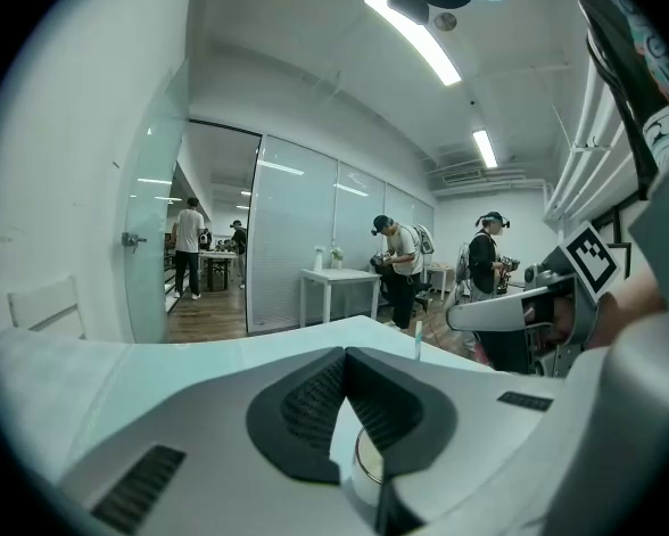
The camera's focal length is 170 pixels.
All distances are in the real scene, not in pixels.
What's the spatial distance between the spot at (267, 338) and the spot at (308, 134)? -> Measured point to point, the spot at (267, 338) and the spot at (308, 134) are 2.40 metres apart.
How far is the spot at (187, 223) from where the picture was taken? -> The depth of the spot at (187, 223) is 2.16 metres.
Work out how far the spot at (207, 254) is from the camera's viewpoint. -> The estimated depth of the spot at (207, 254) from the camera is 2.84 metres.
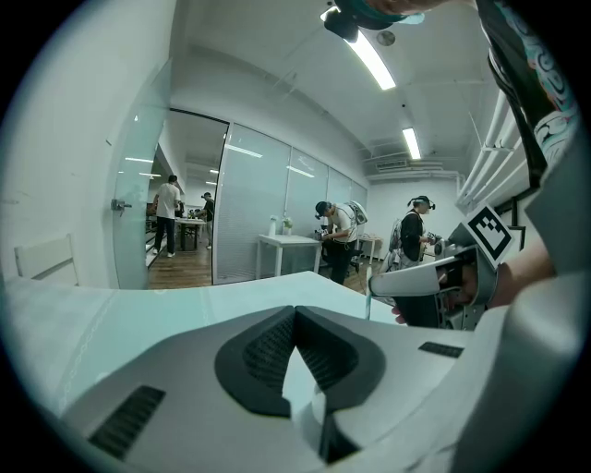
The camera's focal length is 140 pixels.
What's the spatial distance between the spot at (309, 117) and the spot at (292, 213)? -> Measured point to point, the spot at (309, 117) and the spot at (292, 213) are 2.02 metres apart.
How far is the spot at (309, 117) from where the picture was taken? -> The depth of the spot at (309, 117) is 2.29 metres.
Work out how far the spot at (292, 213) is from the camera's viewpoint. -> The estimated depth of the spot at (292, 213) from the camera is 2.36 metres.
